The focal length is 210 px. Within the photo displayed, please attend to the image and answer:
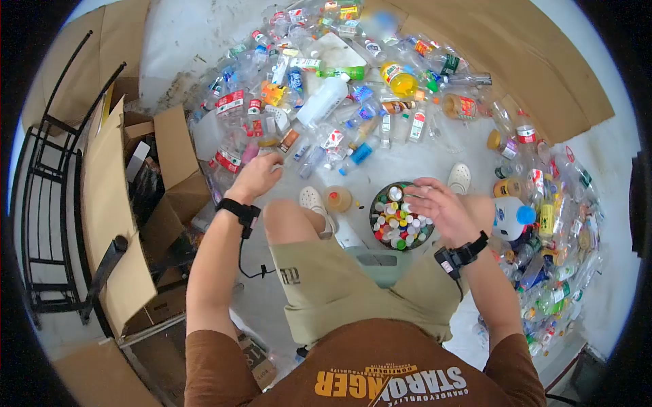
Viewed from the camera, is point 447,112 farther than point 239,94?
No

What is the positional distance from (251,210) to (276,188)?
22.47 inches

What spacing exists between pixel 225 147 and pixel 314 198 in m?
0.538

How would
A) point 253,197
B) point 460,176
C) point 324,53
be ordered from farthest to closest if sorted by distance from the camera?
point 324,53 > point 460,176 > point 253,197

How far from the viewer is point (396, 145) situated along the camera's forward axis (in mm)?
834

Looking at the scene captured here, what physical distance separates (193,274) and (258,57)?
108.9cm

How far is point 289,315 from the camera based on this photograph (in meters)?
0.446

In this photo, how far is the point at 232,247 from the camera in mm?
309

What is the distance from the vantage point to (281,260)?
457 millimetres

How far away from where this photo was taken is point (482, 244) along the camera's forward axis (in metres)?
0.293

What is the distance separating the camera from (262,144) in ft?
3.046

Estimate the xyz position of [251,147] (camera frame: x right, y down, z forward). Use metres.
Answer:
(-0.363, -0.267, 0.917)

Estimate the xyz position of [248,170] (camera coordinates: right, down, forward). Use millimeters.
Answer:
(-153, -65, 380)

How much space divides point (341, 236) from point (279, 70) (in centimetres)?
83.3

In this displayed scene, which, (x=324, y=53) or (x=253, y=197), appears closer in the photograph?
(x=253, y=197)

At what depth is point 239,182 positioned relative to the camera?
1.188 ft

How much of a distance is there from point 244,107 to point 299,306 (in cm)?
92.5

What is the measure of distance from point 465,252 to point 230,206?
0.426m

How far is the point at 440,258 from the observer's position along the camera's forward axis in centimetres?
35.3

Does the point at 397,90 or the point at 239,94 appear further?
the point at 239,94

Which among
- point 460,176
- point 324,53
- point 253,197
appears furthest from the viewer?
point 324,53

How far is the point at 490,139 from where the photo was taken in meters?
0.701

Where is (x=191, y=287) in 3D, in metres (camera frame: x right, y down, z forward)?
(-0.205, 0.126, 0.247)
